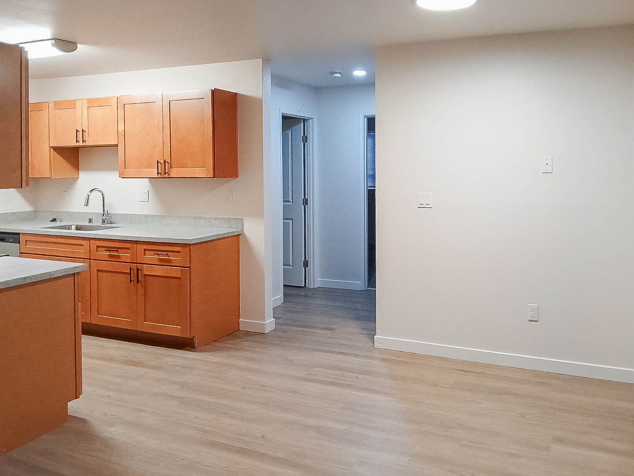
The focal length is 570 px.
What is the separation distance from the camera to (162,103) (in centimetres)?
459

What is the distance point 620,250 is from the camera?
3.65m

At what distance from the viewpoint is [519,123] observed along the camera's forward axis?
3834mm

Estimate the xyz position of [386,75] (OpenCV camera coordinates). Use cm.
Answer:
(51, -120, 418)

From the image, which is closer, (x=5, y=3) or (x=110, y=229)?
(x=5, y=3)

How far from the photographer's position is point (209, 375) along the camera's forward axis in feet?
12.5

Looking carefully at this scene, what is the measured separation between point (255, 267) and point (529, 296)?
2189 millimetres

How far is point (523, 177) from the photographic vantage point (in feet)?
12.6

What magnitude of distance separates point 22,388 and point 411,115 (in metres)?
3.01

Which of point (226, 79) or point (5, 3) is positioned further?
point (226, 79)

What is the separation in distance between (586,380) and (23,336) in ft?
11.0

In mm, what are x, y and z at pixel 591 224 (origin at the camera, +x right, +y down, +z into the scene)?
(1792, -89, 3703)

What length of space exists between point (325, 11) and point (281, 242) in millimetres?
3073

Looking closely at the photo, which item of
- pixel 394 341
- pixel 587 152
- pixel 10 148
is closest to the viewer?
pixel 10 148

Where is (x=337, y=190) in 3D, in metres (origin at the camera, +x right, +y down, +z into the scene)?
(0.24, -0.54, 6.58)

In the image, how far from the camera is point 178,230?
4.72m

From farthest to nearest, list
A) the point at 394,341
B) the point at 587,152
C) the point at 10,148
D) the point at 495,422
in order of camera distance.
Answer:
the point at 394,341 > the point at 587,152 > the point at 495,422 > the point at 10,148

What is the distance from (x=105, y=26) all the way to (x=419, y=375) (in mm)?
3043

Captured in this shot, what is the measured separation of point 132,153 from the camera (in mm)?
4773

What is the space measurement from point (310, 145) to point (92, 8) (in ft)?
11.7

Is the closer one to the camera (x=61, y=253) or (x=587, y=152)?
(x=587, y=152)

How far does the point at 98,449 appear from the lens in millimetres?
2764

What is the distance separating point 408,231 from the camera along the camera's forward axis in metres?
4.23
